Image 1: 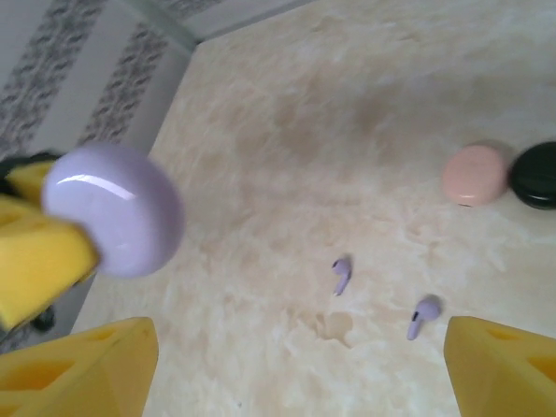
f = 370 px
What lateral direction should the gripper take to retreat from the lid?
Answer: left
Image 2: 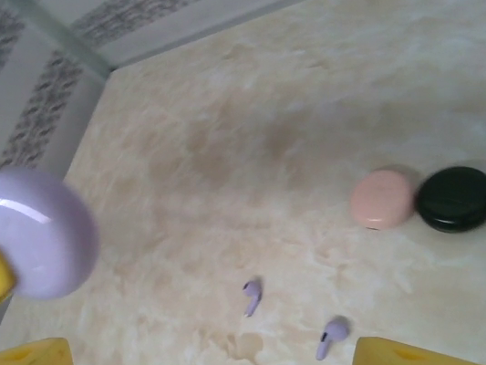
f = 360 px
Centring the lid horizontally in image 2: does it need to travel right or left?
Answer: left
